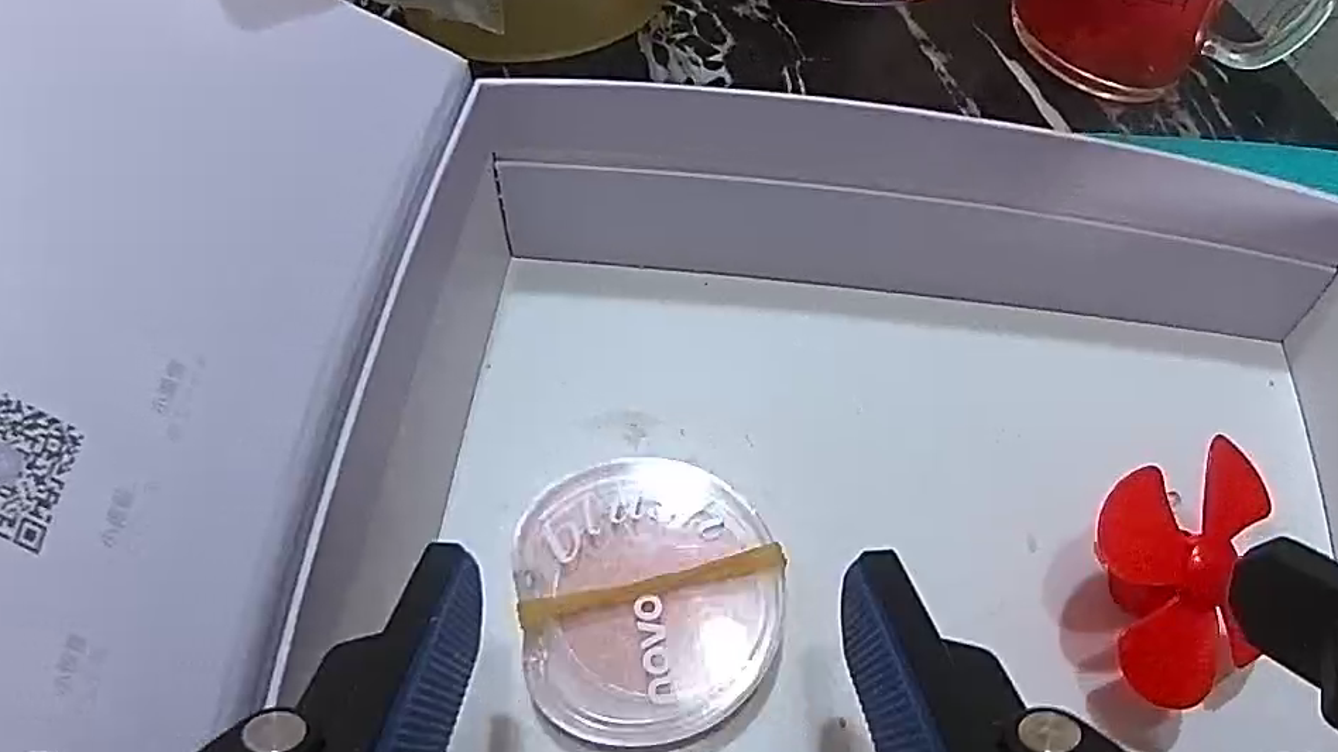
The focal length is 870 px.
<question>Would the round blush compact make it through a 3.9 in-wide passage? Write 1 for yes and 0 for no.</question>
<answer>1</answer>
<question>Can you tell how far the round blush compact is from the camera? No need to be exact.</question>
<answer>6 in.</answer>
